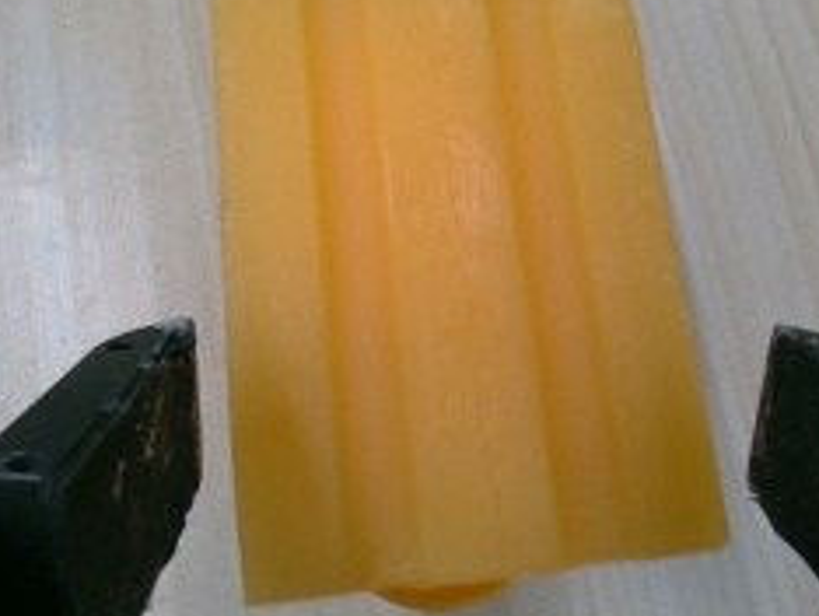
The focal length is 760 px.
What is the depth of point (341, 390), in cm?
11.2
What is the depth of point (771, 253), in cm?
21.0
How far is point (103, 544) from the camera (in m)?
0.07
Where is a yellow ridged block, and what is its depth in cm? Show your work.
Position in the image: (470, 439)
Edges: (226, 281), (673, 245)
Apparent size = √((673 - 226)² + (281 - 245)²) = 448 px
True size ≈ 6.9 cm
Distance = focal length × true size / apparent size = 760 × 6.9 / 448 = 11.7 cm
